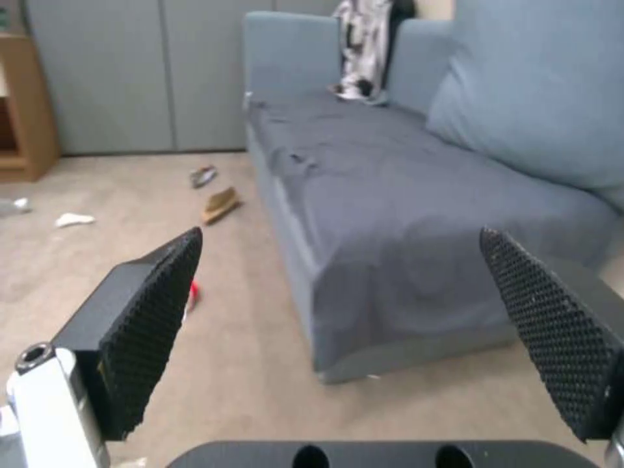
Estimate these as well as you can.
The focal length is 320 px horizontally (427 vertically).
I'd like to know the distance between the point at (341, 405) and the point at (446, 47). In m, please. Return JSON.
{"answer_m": 0.980}
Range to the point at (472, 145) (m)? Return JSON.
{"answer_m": 0.935}
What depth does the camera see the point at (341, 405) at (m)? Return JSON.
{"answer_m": 0.672}
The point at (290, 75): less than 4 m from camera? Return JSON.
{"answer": true}
